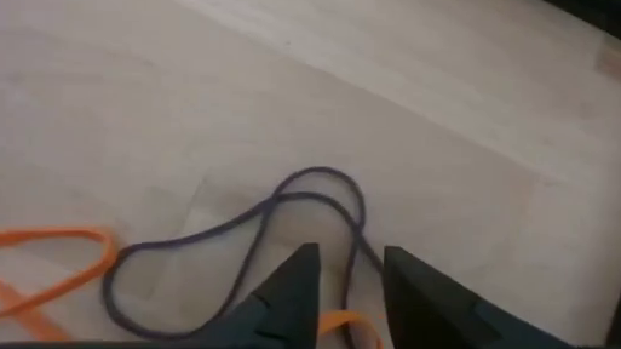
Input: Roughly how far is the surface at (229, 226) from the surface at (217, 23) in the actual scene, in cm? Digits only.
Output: 7.0
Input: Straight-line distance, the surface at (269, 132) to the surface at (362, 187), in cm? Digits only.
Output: 3.7
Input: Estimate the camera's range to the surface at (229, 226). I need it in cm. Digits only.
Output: 13.0
